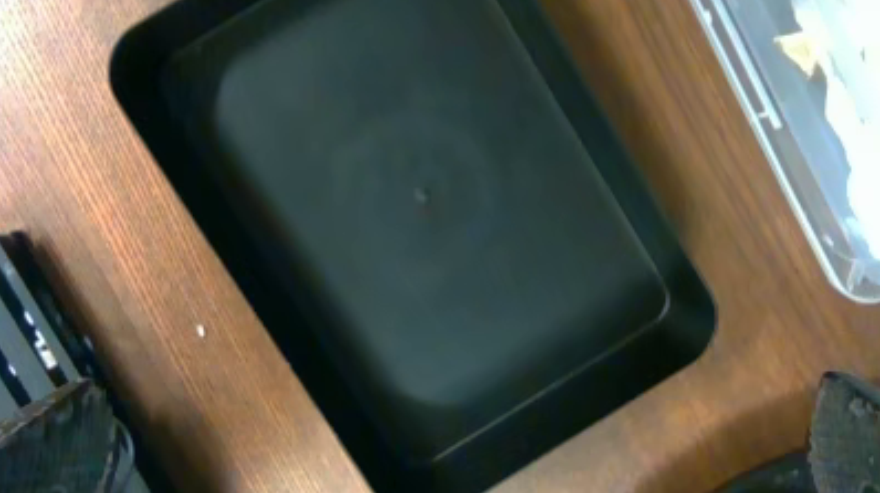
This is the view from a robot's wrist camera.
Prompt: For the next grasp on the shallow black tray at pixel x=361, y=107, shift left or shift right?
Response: I'd say left.

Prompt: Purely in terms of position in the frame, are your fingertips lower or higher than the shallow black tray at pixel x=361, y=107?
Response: In the frame, the fingertips appear lower than the shallow black tray at pixel x=361, y=107.

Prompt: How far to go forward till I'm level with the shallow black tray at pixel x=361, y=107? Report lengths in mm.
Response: 268 millimeters from the fingertips.

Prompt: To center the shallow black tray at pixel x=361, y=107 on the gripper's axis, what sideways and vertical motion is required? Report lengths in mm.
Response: You'd move 54 millimeters to the left and 62 millimeters down.

